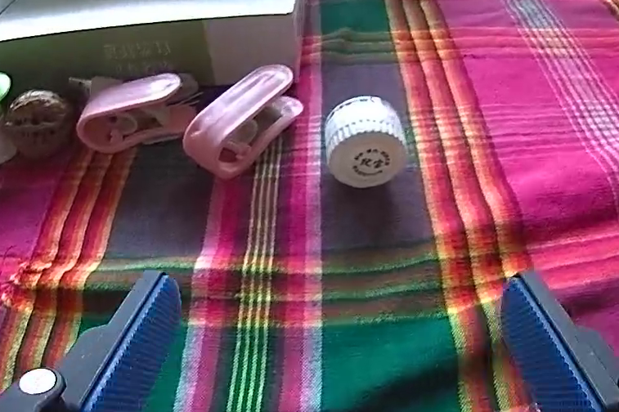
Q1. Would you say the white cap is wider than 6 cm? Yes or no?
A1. no

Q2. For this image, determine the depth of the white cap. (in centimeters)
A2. 15.9

